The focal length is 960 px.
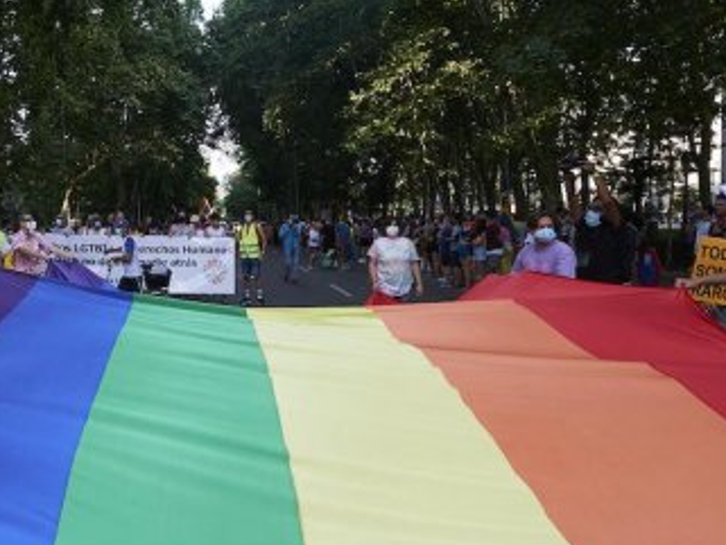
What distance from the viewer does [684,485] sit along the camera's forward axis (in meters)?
3.78

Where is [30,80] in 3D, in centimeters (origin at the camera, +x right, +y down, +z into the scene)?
(-1252, -726, 3528)

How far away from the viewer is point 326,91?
134ft

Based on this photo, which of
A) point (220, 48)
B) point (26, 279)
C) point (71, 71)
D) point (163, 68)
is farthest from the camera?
point (220, 48)

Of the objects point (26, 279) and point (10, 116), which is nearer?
point (26, 279)

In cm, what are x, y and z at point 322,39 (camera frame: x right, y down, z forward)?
(-170, -943, 3922)

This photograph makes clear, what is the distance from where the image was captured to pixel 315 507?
344 cm

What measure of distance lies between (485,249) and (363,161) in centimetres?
3212

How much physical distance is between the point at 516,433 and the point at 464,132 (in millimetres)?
36107

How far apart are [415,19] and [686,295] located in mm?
27257

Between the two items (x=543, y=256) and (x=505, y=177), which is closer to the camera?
(x=543, y=256)

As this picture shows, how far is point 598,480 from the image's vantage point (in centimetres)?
375

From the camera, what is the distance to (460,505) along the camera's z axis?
140 inches

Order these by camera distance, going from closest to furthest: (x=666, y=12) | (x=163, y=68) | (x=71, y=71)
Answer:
1. (x=666, y=12)
2. (x=71, y=71)
3. (x=163, y=68)

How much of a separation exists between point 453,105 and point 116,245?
21946 millimetres

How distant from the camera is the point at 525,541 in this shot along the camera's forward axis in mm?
3410

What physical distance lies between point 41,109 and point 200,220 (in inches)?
828

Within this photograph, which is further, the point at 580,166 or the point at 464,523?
the point at 580,166

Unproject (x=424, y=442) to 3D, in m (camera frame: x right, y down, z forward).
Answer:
(0.24, 0.68, 3.87)

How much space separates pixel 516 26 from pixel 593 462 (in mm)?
14261

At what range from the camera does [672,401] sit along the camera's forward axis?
14.1ft

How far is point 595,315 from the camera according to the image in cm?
535

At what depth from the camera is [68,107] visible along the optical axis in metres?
36.9
